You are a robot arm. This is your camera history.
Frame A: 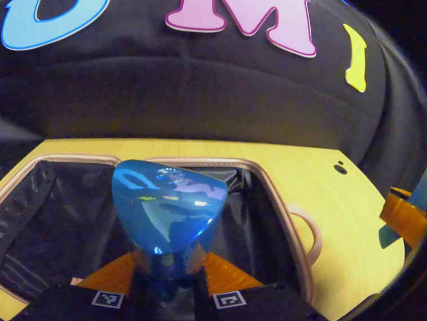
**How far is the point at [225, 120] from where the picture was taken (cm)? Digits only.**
45.0

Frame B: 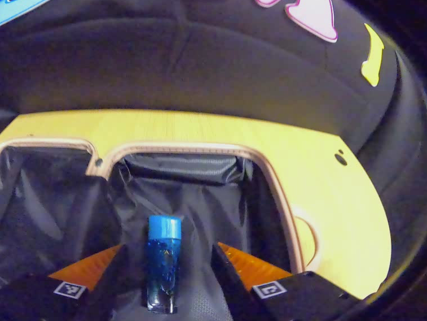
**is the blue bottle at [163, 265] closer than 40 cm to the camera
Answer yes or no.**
Yes.

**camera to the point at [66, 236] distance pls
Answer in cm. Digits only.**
12.0

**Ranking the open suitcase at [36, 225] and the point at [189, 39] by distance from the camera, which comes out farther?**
point at [189, 39]

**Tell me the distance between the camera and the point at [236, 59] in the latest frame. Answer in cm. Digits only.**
29.7

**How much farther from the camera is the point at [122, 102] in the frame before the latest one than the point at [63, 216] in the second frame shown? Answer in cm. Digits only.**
21.4

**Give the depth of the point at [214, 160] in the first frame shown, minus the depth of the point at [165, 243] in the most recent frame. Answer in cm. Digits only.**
12.9

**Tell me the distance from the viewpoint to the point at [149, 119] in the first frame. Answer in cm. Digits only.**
41.2

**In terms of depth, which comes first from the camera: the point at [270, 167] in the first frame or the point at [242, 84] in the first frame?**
point at [242, 84] in the first frame

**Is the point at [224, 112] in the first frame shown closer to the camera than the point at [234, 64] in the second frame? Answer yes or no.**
No.

